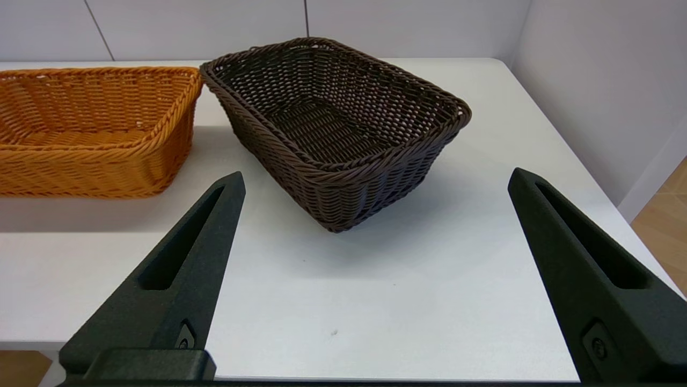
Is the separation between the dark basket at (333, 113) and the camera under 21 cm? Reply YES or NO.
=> NO.
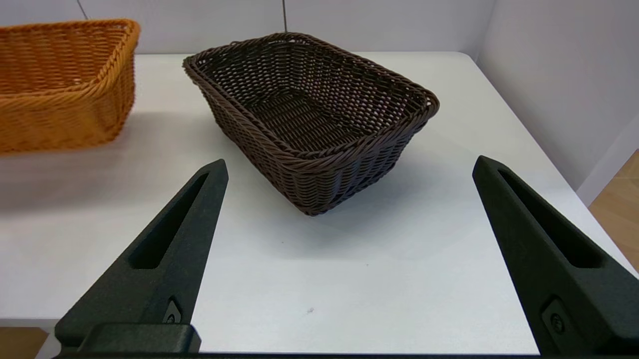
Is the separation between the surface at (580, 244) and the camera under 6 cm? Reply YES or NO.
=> NO.
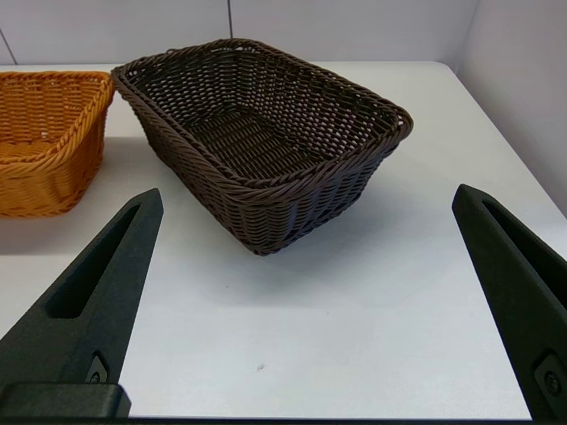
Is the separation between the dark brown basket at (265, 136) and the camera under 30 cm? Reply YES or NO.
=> NO.
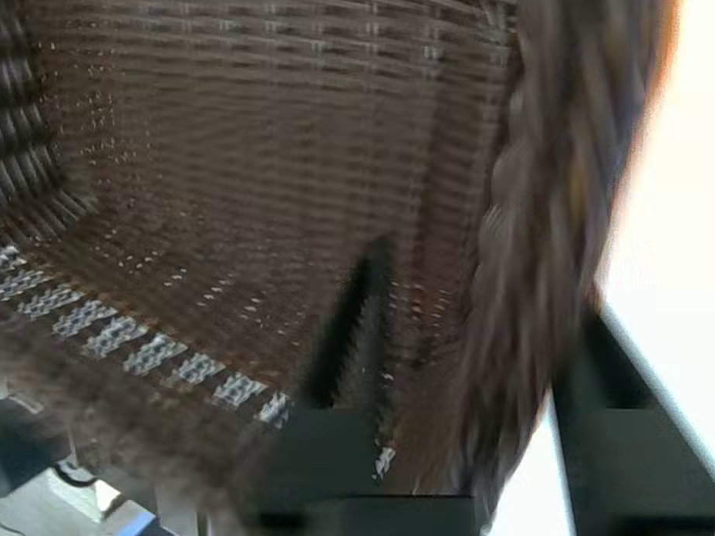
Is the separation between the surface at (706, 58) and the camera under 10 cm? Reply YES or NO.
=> NO.
